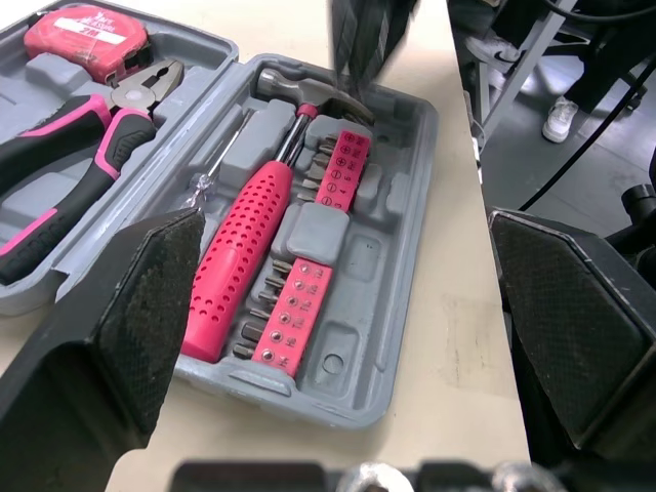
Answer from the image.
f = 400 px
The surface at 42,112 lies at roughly 21.6 centimetres from the camera.
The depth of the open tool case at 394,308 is 16.1 centimetres.
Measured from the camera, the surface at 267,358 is 14.3 centimetres away.
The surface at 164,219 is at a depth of 8.1 centimetres.
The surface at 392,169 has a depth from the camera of 22.4 centimetres.
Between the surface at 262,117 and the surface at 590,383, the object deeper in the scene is the surface at 262,117.
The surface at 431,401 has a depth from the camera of 15.2 centimetres.
